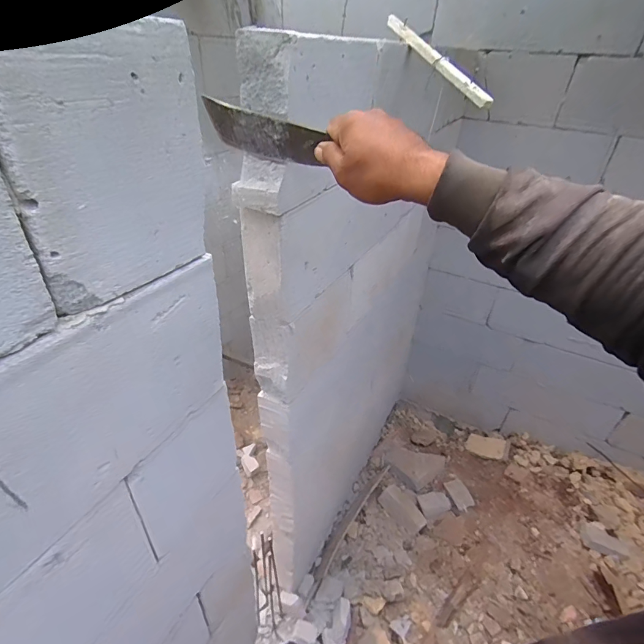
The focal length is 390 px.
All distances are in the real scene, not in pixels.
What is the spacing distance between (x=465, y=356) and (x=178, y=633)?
1.705 meters

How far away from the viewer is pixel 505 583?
1.404m

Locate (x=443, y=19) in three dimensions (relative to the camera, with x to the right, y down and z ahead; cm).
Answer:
(40.2, -100.3, 130.2)

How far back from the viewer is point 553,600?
4.444ft

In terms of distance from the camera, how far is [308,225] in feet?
2.017

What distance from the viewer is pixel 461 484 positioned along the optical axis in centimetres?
174.0

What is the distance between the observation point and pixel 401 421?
218.9 cm

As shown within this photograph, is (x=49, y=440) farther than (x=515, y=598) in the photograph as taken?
No

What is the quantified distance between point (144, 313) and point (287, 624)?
134.9 cm

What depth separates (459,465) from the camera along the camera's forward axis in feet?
6.102

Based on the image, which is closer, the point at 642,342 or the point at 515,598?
the point at 642,342

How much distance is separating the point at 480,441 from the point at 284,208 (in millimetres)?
1844

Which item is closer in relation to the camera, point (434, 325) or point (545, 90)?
point (545, 90)

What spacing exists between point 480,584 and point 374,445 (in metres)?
0.726

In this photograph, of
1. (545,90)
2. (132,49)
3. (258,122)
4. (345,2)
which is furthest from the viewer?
(345,2)

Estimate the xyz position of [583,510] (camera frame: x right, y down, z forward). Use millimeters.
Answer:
(1071, 774, 1592)

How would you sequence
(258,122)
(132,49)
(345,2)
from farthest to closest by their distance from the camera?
(345,2) → (258,122) → (132,49)

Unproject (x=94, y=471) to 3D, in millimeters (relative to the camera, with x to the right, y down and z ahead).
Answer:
(-222, 146, 373)

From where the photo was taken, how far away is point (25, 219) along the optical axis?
253 mm

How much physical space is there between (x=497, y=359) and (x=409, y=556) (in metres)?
0.987

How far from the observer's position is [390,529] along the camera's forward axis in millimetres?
1599

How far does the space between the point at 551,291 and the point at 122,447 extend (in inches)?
17.47

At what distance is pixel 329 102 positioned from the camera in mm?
559
